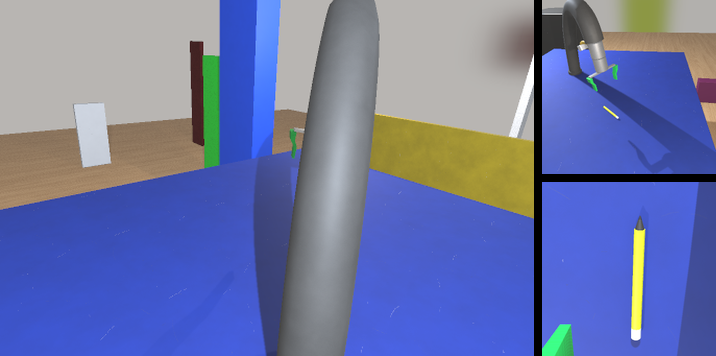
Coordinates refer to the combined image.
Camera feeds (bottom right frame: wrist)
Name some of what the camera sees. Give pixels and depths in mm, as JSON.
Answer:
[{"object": "pen", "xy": [638, 279], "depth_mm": 290}]

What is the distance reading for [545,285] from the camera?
11.74 inches

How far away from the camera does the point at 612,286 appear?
0.992 ft

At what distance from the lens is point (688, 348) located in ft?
1.095

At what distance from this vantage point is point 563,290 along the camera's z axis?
30.1 cm

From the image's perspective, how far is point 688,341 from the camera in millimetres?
330

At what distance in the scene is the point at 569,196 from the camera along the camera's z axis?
27.0 cm
